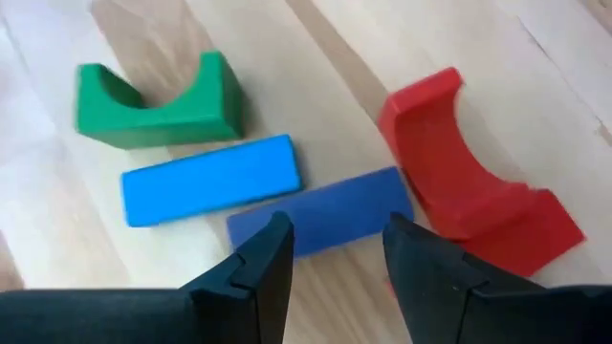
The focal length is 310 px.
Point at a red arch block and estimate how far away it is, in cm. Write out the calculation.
Pixel: (469, 181)
Edge pixels: (398, 90), (538, 268)
Size in the image = √((538 - 398)² + (268 - 90)²) = 226 px
Physical size ≈ 8.8 cm
Distance = focal length · physical size / size in the image = 310 · 8.8 / 226 = 12.1 cm
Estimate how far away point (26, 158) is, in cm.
15.2
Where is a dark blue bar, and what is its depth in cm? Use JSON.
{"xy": [320, 217], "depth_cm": 12.7}
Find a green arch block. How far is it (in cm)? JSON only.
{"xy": [163, 124], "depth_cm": 12.2}
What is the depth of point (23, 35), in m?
0.163
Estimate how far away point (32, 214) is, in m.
0.147
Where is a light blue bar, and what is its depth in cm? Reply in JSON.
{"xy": [209, 179], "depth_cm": 13.1}
